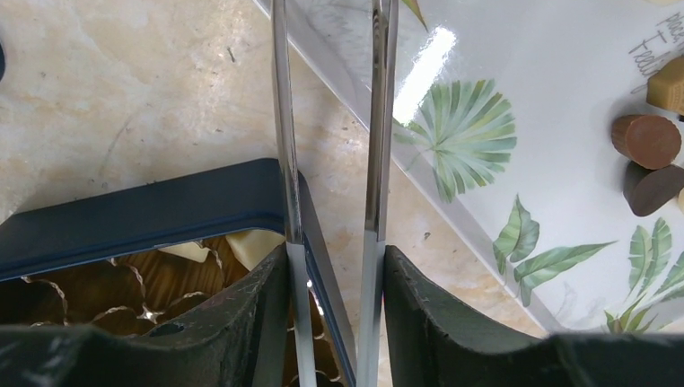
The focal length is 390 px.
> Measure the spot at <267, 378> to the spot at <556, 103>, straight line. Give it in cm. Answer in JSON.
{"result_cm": 19.4}
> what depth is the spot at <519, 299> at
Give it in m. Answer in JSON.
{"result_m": 0.263}
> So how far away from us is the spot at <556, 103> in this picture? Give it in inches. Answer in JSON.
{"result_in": 7.9}
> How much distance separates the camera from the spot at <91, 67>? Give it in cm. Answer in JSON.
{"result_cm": 18.4}
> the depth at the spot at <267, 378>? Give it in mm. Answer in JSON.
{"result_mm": 93}
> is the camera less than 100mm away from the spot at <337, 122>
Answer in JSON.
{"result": false}
